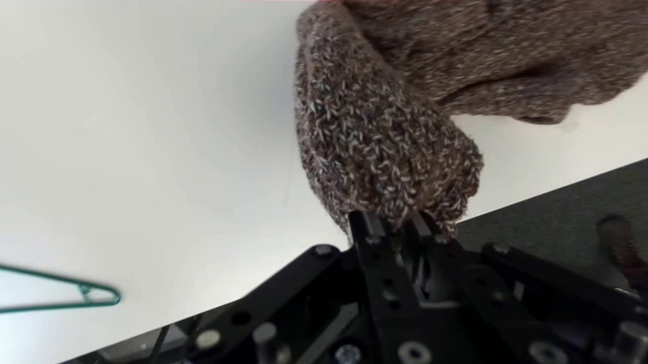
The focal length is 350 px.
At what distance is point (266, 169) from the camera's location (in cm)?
50.2

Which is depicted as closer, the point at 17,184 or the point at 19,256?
the point at 17,184

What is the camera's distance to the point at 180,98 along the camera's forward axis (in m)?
0.450

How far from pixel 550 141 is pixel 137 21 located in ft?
1.869

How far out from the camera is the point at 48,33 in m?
0.410

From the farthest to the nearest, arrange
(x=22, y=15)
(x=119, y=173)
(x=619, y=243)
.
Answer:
(x=619, y=243) > (x=119, y=173) > (x=22, y=15)

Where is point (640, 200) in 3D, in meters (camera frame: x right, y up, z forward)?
(1.340, -0.079, 1.445)

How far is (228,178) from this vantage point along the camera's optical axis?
0.507m

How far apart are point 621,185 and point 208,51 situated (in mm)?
1691

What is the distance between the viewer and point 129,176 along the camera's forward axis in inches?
19.74

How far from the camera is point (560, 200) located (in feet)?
4.736

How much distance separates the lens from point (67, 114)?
0.456m

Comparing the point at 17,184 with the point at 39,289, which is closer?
the point at 17,184

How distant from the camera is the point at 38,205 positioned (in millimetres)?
521

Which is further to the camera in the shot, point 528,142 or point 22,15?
point 528,142

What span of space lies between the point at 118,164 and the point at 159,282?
0.230 m

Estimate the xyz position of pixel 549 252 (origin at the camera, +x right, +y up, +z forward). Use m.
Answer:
(1.050, -0.324, 1.578)

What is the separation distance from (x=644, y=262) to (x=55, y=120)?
2.077 m

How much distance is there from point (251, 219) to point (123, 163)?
198 mm

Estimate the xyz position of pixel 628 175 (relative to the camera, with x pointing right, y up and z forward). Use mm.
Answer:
(1238, 23, 1387)

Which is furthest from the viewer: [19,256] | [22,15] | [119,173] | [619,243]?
[619,243]

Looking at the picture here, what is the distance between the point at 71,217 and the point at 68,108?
180mm

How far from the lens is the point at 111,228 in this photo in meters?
0.545
